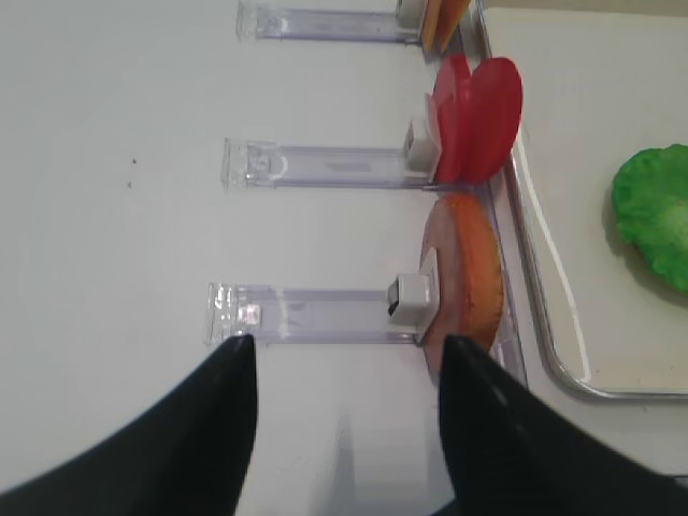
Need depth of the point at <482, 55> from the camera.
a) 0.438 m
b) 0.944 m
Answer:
a) 0.438 m
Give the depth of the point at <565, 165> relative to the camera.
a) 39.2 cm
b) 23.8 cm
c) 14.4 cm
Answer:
a) 39.2 cm
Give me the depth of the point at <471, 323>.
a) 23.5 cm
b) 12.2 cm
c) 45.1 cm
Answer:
a) 23.5 cm
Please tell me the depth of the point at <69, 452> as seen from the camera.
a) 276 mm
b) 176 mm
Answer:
a) 276 mm
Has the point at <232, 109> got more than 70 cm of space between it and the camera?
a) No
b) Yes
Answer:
a) No
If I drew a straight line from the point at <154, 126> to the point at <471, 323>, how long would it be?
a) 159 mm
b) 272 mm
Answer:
b) 272 mm
